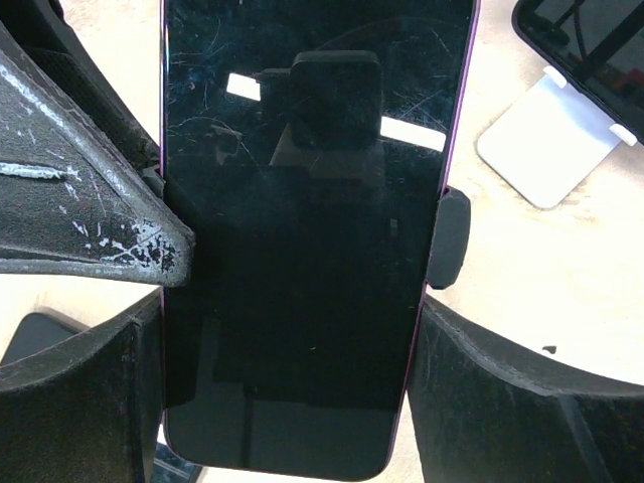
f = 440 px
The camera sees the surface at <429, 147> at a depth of 105 mm.
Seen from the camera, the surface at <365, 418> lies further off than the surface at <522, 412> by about 56 mm.
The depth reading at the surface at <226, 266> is 112 mm.
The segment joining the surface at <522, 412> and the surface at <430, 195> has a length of 55 mm.
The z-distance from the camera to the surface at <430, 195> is 108 mm.
